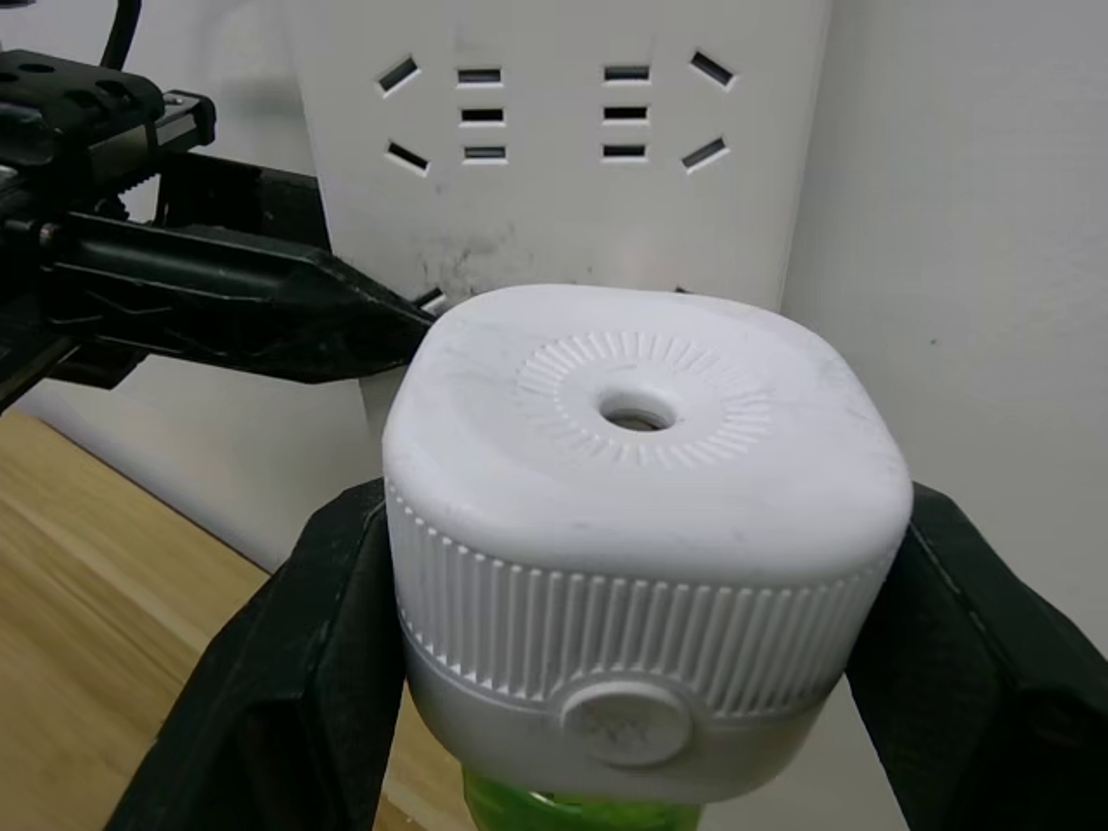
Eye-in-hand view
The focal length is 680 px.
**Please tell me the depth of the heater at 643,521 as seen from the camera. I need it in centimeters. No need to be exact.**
6 cm.

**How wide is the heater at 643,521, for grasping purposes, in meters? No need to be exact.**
0.05 m.

